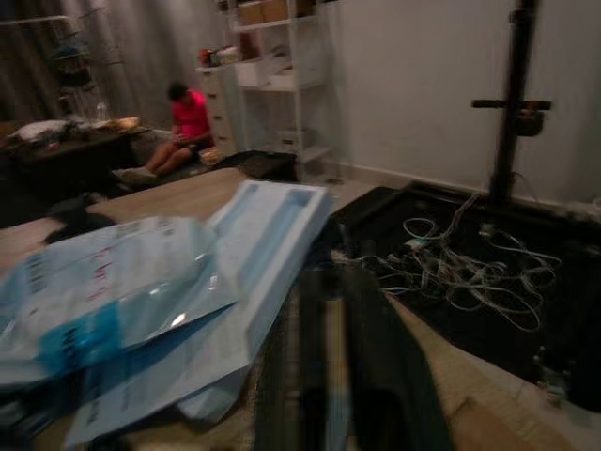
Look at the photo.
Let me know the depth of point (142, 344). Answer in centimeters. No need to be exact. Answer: 26 centimeters.
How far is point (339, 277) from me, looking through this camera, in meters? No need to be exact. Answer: 0.09 meters.
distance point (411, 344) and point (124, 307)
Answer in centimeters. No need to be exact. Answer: 24 centimeters.
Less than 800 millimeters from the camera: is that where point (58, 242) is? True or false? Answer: True.
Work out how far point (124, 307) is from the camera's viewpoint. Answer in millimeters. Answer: 265 millimeters.
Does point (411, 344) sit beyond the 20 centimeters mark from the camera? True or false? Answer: False.
